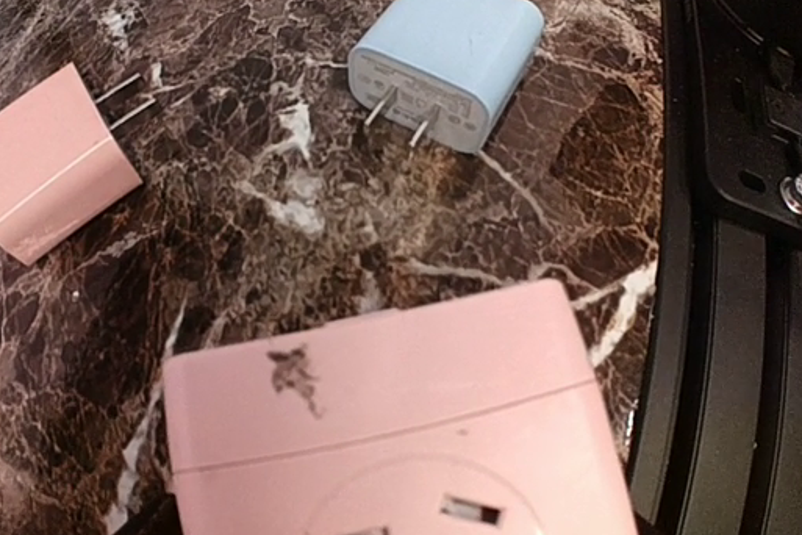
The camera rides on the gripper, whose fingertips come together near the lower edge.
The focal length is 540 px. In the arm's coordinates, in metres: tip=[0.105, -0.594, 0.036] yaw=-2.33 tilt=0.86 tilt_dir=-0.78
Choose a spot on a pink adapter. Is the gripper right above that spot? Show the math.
Pink adapter: pixel (390, 443)
Going straight down, the gripper lands at: (388, 526)
Gap right in the image ≈ -0.001 m
Gap up in the image ≈ 0.014 m
Image right, in the arm's axes = (cos(yaw), sin(yaw)) = (cos(-2.33), sin(-2.33)) = (-0.688, -0.725)
Image up, in the arm's axes = (-sin(yaw), cos(yaw)) = (0.725, -0.688)
Move = gap right × image right + gap up × image up = -0.001 × (-0.688, -0.725) + 0.014 × (0.725, -0.688) = (0.011, -0.009) m
Goal = tip + move = (0.105, -0.594) + (0.011, -0.009) = (0.116, -0.603) m
Length of the move = √(0.011² + (-0.009)²) = 0.014 m
Lined up (within 0.02 m)? 0.014 < 0.02, so yes
